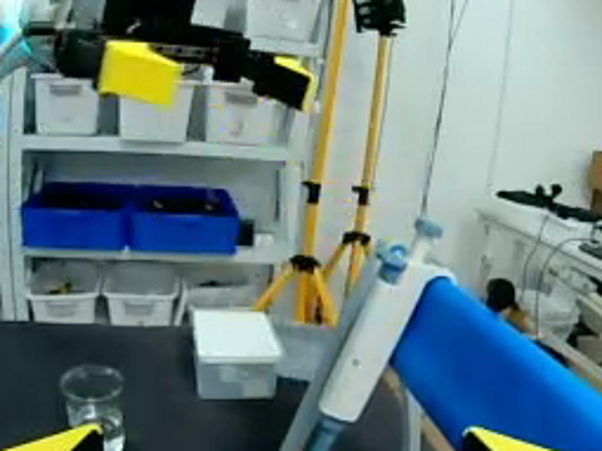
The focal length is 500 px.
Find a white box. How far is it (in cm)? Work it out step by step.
Pixel: (237, 345)
Edges: (197, 354), (279, 354)
Span in pixels = 279 - 197 = 82 px
Physical span ≈ 10.2 cm
Depth = focal length * physical span / span in pixels = 500 * 10.2 / 82 = 62.2 cm
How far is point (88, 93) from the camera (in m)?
1.669
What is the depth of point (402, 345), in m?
0.318
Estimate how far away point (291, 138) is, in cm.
226.2
